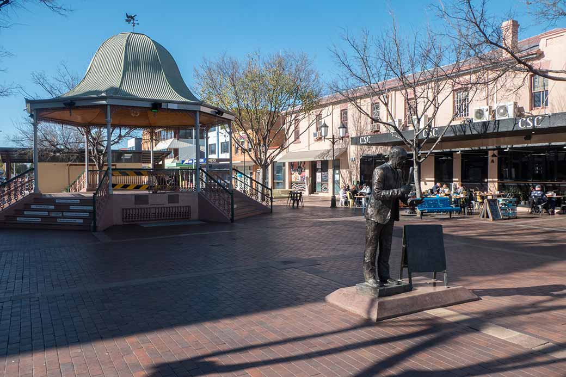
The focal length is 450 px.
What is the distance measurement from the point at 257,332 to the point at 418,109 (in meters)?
22.7

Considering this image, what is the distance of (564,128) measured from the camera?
1700 cm

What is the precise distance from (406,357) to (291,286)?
2.91m

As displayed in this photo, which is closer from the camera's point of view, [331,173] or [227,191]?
[227,191]

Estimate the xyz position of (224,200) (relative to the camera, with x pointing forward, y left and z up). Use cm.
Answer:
(1728, 227, -46)

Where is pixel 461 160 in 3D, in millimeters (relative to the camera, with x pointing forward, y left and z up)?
(23484, -9430, 1464)

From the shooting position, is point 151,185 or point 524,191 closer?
point 151,185

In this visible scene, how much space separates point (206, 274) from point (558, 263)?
272 inches

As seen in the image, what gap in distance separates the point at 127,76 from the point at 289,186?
2194 cm

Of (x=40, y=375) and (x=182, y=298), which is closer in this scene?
(x=40, y=375)

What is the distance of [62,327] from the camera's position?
17.3ft

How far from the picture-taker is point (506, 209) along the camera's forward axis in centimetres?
1727

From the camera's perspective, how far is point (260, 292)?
6.75m

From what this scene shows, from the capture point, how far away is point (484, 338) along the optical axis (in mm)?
4883

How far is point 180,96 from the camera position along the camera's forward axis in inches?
684

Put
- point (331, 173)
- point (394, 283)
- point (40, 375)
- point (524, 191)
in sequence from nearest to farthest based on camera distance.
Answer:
point (40, 375) < point (394, 283) < point (524, 191) < point (331, 173)

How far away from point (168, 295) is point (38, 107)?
40.8 feet

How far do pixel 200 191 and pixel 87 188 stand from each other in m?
7.30

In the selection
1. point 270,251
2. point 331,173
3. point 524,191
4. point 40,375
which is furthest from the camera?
point 331,173

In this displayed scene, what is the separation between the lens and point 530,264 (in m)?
8.82

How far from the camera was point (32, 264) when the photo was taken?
884 centimetres

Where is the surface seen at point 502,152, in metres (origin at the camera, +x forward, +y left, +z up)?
(21.38, -10.52, 1.75)

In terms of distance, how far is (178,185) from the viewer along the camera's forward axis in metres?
17.3
